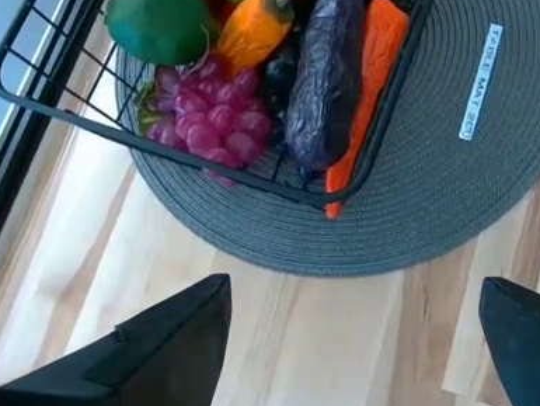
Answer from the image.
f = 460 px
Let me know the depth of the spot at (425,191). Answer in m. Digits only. 0.313
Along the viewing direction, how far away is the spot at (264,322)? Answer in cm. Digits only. 31.9
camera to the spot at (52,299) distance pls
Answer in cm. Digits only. 36.3
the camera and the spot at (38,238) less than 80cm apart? Yep
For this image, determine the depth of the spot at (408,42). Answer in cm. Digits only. 25.9
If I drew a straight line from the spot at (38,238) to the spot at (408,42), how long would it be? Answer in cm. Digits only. 31.4
